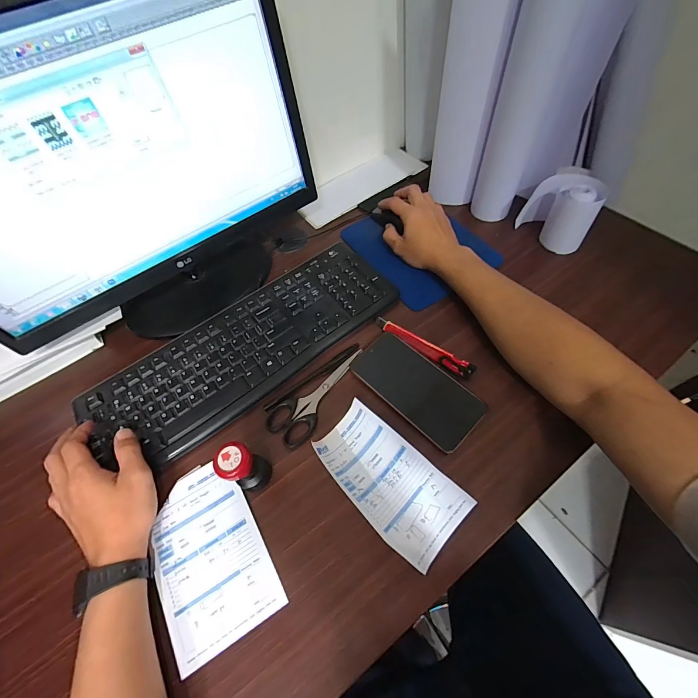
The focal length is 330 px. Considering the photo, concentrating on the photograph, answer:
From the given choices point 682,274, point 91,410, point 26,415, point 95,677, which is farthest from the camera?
point 682,274

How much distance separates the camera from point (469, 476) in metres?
0.366

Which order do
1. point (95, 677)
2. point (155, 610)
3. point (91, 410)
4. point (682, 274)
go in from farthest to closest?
point (682, 274)
point (91, 410)
point (155, 610)
point (95, 677)

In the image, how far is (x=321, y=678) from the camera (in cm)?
28.7

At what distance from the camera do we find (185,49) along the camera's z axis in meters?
0.320

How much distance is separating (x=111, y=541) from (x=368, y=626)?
249 millimetres

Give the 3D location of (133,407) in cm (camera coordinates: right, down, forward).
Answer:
(-26.9, 7.3, 41.5)

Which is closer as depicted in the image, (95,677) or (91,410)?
(95,677)

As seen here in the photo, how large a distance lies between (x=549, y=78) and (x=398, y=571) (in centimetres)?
56.2

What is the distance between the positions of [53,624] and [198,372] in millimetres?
286

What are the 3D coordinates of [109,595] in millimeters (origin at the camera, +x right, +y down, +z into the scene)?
(-205, 212, 286)

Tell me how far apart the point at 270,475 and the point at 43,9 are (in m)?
0.453

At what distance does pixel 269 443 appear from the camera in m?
0.394

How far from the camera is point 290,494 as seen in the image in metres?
0.366

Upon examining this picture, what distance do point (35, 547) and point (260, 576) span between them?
25.6 centimetres

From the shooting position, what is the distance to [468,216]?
1.911ft

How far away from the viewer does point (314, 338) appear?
1.469 feet

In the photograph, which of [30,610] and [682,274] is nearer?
[30,610]

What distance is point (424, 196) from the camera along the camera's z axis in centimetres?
51.3

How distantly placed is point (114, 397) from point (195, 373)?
104mm

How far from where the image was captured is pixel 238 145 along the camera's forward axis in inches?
15.87

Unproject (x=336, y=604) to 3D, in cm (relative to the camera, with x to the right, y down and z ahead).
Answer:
(-1.2, 24.1, 31.3)
